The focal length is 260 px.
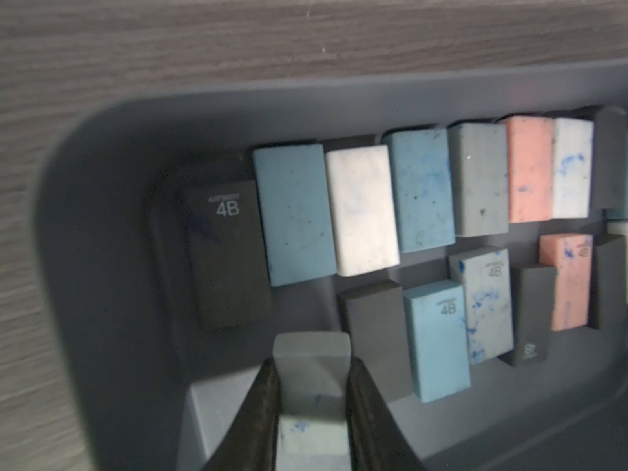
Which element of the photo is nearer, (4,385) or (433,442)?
(4,385)

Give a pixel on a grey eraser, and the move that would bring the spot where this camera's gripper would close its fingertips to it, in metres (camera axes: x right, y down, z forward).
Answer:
[310,392], offset (0.001, -0.002, -0.014)

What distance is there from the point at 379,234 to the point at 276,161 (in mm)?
46

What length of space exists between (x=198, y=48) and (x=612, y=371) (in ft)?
0.912

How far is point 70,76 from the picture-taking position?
0.078 meters

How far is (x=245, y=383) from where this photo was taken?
104 millimetres

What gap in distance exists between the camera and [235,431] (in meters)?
0.064

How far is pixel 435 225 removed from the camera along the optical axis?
10.8 centimetres

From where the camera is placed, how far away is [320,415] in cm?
8.5

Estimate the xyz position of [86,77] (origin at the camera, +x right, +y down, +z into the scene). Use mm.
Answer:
(-71, -46, 79)

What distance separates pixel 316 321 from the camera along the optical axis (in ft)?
0.361

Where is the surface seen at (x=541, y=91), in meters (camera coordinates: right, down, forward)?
(0.080, -0.048, 0.093)

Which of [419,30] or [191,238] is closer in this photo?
[191,238]

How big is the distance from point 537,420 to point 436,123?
16.9 cm

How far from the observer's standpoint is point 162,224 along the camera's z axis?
8.9 centimetres

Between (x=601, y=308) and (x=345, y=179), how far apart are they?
6.33 inches

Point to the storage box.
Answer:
[95, 245]

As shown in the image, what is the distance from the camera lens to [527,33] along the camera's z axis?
0.412 ft
